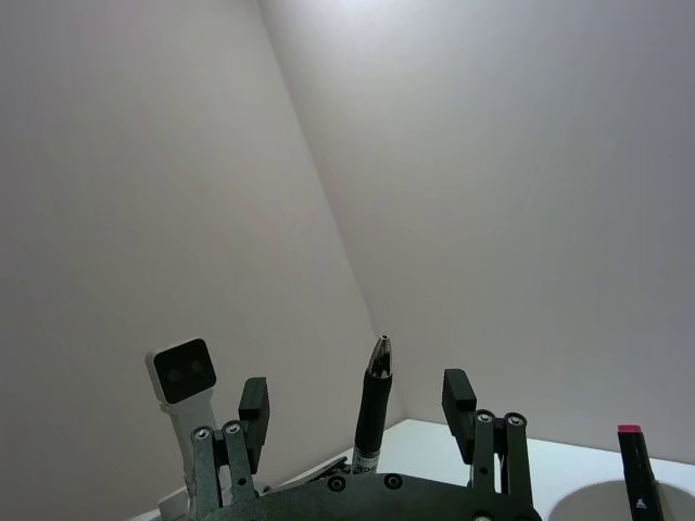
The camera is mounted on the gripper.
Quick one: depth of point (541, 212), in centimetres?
52.7 cm
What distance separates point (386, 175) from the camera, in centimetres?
77.6 cm
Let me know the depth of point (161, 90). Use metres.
0.834 m
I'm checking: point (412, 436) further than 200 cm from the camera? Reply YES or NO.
NO
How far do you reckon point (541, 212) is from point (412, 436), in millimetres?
500 mm
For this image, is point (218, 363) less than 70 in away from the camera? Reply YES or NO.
YES
